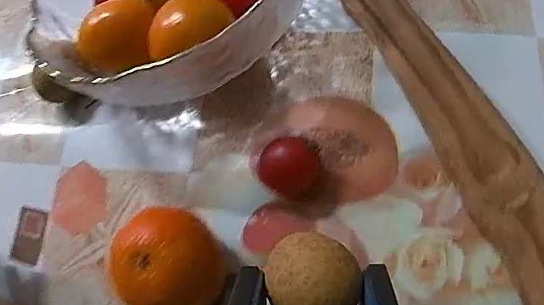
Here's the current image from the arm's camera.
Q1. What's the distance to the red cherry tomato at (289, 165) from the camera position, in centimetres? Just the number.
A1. 14.8

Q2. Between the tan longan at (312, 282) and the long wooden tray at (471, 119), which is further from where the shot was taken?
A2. long wooden tray

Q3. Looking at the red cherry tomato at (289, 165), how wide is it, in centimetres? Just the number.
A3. 2.2

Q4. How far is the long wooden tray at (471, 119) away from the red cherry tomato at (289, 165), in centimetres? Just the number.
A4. 6.2

